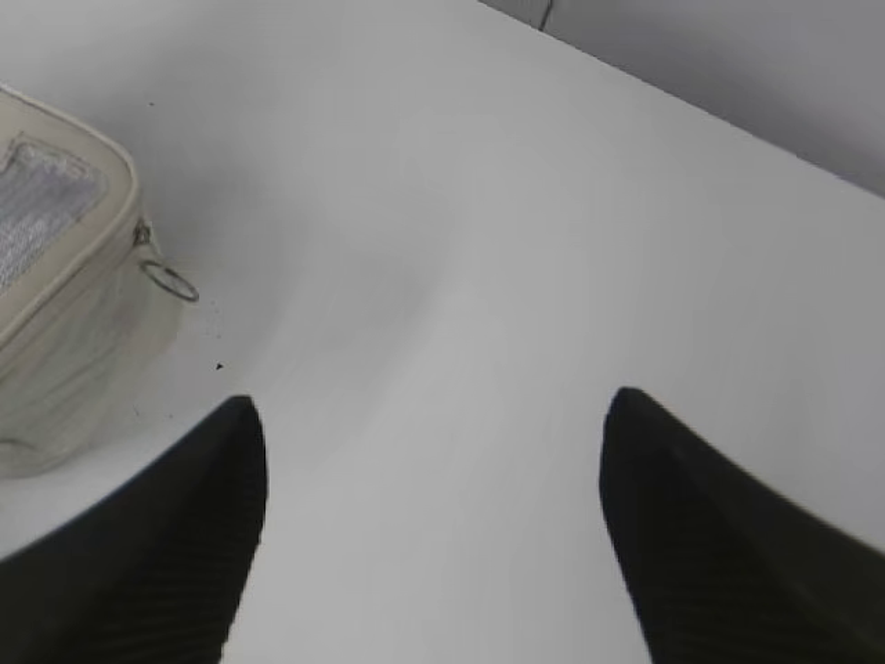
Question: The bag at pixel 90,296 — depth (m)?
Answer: ~0.27 m.

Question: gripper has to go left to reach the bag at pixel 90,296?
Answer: Yes.

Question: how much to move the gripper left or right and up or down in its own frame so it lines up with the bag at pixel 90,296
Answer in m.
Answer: 0.14 m to the left and 0.04 m down.

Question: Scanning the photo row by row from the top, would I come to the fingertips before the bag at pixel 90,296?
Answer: No.

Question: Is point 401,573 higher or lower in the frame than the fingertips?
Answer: Lower.

